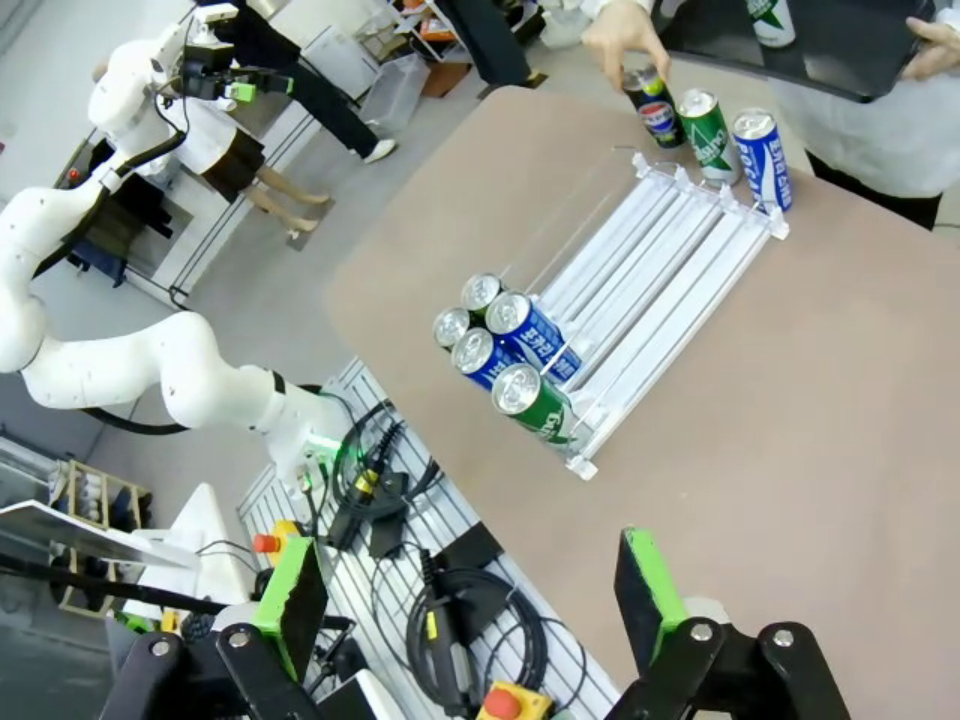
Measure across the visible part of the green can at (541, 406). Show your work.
Physical size ≈ 4.6 cm
Edges: (527, 428), (553, 388)
Size in pixels = √((553 - 527)² + (428 - 388)²) = 48 px
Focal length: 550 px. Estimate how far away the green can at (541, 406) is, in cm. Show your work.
Depth = focal length × physical size / size in pixels = 550 × 4.6 / 48 = 52.7 cm
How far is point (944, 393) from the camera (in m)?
0.392
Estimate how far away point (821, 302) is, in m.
0.506
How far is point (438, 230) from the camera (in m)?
0.933
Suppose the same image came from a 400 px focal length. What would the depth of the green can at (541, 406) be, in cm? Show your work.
Depth = focal length × physical size / size in pixels = 400 × 4.6 / 48 = 38.3 cm
